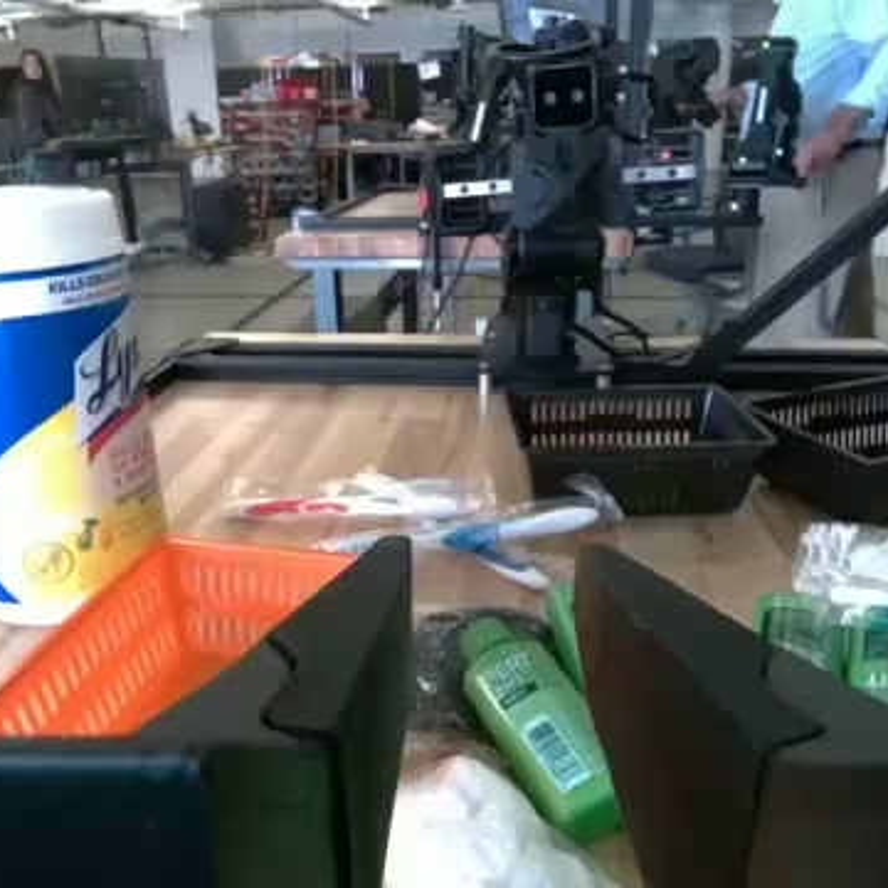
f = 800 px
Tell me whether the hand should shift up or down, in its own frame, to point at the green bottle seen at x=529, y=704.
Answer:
down
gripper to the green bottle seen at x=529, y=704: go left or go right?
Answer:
right
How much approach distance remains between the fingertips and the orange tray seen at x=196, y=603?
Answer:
237 mm
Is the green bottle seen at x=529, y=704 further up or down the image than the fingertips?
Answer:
down
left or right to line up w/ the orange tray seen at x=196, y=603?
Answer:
left
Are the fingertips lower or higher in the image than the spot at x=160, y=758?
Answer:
higher
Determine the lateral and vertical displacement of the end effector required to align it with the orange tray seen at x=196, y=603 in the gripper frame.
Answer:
left: 119 mm / down: 143 mm
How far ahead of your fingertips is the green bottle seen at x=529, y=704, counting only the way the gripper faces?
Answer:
160 mm
